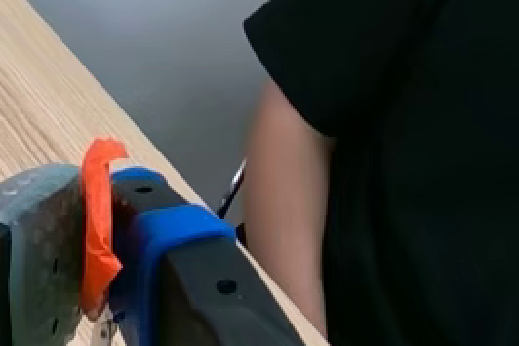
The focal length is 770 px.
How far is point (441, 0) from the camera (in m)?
0.64
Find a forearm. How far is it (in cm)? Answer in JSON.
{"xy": [287, 153], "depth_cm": 72.9}
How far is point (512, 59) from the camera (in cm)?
59.9
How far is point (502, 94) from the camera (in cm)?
60.7
